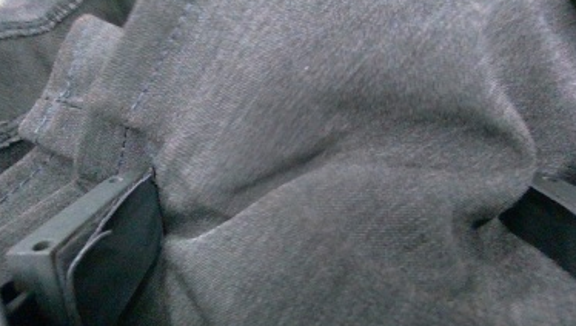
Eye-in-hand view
Q: In three-dimensional space, how far apart are the garment at 334,125 and pixel 321,106? Reply in plain English.
A: The Euclidean distance from the garment at 334,125 to pixel 321,106 measures 0.005 meters.
Q: Are the camera and the garment at 334,125 separated by more than 0.033 meters? (yes/no)
A: Yes
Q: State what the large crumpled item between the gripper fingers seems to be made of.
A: It seems to be made of woven fabric.
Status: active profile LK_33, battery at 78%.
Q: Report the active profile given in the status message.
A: LK_33
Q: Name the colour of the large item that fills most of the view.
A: Grey
Q: Estimate how far from the lens pixel 438,252 is. Reply in plain English.
A: Pixel 438,252 lies at roughly 0.067 meters from the camera.
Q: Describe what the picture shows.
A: A close-up of a crumpled grey garment with stitched seams, with dark gripper fingers at the left and right edges.
